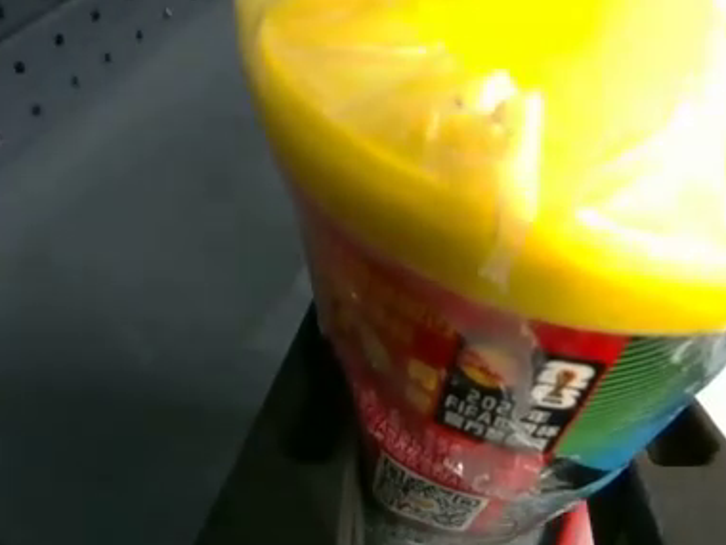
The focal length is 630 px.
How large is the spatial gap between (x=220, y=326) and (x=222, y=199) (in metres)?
0.069

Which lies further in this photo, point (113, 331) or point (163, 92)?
point (163, 92)

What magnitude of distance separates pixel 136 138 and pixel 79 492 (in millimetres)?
174

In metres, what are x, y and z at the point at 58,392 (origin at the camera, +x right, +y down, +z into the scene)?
(-0.114, 0.046, 0.246)

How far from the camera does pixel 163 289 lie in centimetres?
27.6

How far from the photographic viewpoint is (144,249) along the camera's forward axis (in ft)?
0.940

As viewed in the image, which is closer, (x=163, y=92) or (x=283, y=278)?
(x=283, y=278)

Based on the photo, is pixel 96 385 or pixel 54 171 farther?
pixel 54 171

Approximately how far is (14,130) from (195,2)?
14.1 cm

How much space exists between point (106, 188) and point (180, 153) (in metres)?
0.039

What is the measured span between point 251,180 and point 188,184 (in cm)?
2.9

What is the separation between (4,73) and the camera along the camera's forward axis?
305mm

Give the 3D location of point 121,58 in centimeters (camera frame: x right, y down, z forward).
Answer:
(-13.0, -11.6, 36.0)

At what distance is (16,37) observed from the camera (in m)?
0.305

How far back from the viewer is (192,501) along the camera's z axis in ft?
0.744

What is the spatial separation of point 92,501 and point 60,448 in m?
0.024

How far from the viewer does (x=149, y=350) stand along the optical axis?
259mm

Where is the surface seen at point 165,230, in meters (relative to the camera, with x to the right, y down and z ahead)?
(-0.088, -0.018, 0.294)

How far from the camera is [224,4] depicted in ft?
1.315

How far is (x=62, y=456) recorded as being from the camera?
232 mm

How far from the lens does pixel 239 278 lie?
282 mm
